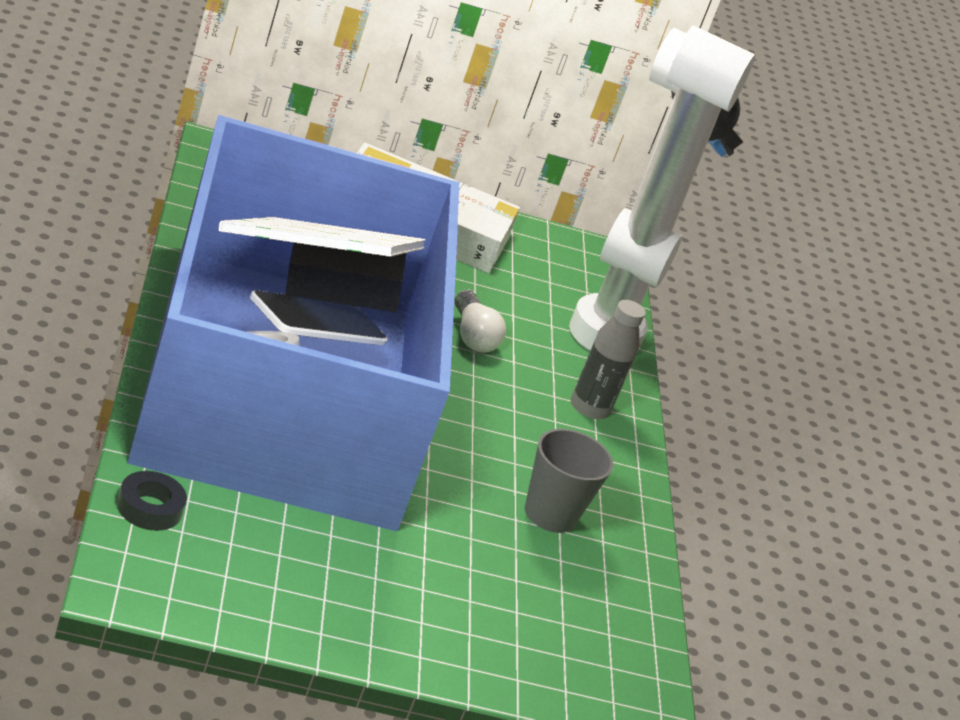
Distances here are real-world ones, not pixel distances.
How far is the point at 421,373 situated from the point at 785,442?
1.89 m

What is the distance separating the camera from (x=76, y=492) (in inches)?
124.25

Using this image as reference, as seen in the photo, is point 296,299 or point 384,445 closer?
point 384,445

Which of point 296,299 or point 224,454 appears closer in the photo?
point 224,454

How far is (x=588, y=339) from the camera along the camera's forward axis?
2.36 meters

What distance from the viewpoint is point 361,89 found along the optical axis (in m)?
2.65

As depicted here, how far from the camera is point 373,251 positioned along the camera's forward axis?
76.17 inches

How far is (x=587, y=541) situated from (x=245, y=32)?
0.87 meters

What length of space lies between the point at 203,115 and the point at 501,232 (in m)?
0.48

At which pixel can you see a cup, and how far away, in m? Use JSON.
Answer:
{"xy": [565, 478], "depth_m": 2.035}

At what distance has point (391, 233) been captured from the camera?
2.26 m

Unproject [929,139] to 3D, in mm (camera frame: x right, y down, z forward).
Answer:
(1079, -529, 5117)

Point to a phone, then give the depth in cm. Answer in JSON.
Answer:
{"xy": [318, 318], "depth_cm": 209.9}

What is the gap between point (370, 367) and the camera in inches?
75.31

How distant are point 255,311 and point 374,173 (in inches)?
7.49

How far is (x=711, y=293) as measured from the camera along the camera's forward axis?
420.3 centimetres

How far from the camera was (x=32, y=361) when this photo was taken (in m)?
3.37

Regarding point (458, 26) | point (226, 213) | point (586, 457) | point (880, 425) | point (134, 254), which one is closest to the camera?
point (586, 457)

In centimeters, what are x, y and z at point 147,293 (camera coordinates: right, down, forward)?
(-34.3, -6.9, 220.0)
